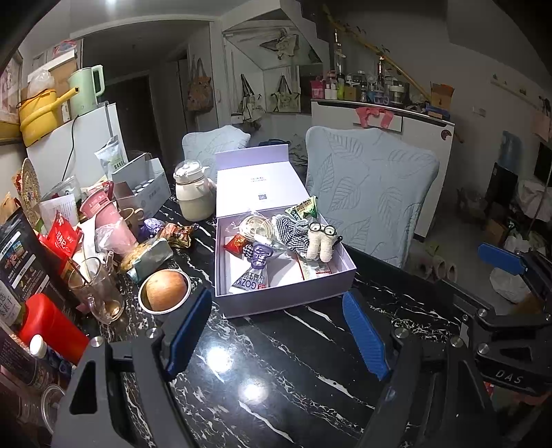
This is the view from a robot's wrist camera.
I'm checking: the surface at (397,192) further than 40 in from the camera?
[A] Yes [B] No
B

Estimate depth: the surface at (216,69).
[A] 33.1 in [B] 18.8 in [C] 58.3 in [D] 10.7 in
C

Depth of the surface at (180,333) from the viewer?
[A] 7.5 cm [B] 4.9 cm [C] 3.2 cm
A

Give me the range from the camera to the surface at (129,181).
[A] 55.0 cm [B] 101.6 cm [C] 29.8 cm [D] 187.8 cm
A

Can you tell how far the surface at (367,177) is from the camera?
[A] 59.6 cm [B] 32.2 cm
A

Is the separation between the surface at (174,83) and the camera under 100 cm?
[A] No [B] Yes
A

